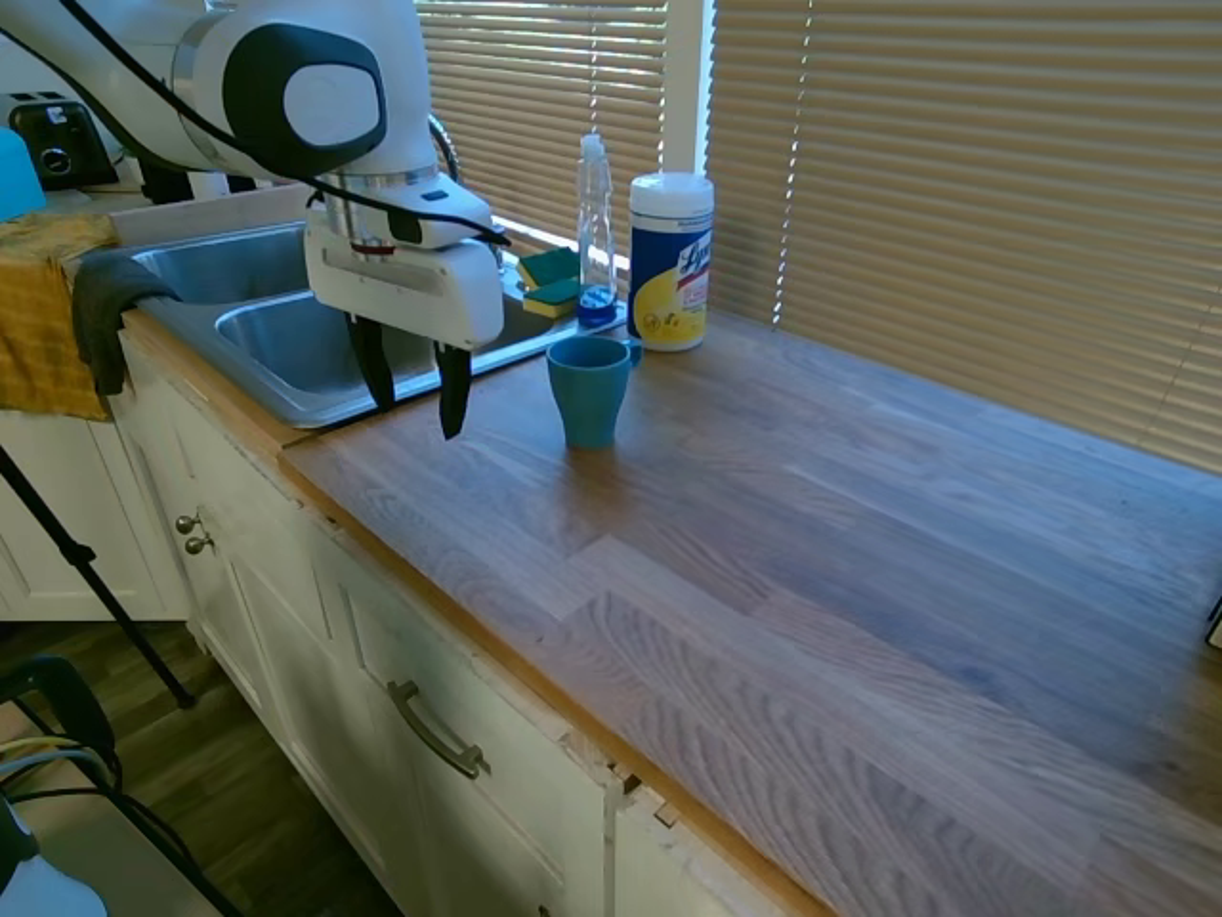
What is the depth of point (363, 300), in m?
0.62
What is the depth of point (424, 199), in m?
0.54
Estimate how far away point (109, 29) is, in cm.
45.2
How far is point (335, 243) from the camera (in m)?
0.61
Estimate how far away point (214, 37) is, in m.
0.43
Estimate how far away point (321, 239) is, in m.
0.62
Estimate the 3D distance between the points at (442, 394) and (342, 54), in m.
0.26
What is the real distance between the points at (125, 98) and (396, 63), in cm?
16.7
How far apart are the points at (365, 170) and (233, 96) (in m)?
0.11
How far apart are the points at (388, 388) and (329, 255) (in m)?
0.13
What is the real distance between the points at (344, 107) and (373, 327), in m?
0.22
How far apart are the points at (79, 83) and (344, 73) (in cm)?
16.7
